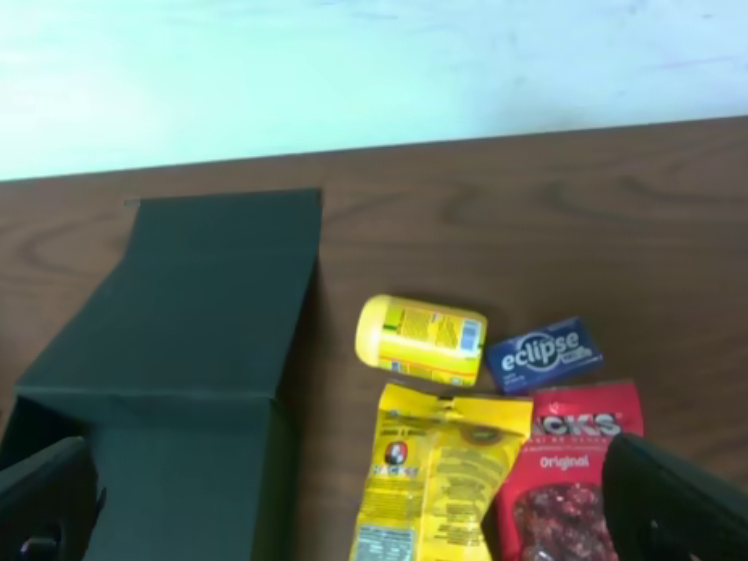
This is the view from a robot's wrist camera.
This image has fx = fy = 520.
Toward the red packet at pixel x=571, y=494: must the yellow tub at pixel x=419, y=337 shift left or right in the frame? right
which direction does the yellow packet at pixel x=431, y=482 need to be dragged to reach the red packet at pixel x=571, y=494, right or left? right
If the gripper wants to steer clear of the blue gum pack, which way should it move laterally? left
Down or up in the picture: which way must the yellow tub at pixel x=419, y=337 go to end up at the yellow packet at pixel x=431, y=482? down
